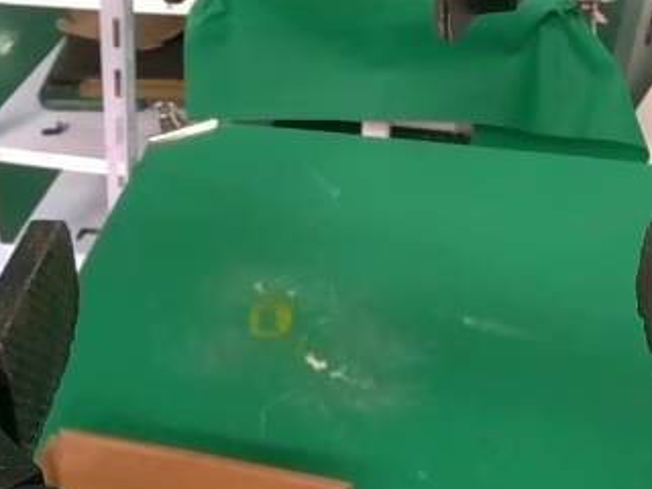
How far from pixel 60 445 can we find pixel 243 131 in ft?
1.49

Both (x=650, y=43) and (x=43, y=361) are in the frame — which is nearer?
(x=43, y=361)

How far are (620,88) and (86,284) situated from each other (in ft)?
3.04

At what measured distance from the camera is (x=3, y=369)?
12.0cm

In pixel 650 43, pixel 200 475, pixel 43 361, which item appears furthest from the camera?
pixel 650 43

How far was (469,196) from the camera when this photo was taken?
835mm

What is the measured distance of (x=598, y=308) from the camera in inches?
28.39

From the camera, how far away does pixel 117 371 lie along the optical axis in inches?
24.84

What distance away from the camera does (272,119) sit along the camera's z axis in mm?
1434

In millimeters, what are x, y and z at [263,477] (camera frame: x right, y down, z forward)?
(-36, 131, 509)

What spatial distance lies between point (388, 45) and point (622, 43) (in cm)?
80.7

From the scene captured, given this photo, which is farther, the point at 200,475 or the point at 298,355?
the point at 298,355

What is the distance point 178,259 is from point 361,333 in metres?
0.17

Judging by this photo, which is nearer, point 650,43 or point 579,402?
point 579,402

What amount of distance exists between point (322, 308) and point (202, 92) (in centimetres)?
79.6

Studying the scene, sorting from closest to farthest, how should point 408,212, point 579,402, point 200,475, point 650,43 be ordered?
point 200,475, point 579,402, point 408,212, point 650,43

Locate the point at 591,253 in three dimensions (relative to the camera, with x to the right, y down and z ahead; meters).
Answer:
(0.229, 0.007, 0.776)

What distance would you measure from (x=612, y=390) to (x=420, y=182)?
0.28 m

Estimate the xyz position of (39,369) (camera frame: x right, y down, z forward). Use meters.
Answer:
(-0.043, 0.019, 0.132)

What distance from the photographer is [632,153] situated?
1.32 meters

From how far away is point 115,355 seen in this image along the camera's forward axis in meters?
0.64

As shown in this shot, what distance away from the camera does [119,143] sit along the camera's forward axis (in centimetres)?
88.8

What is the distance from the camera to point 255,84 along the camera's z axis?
1399 mm
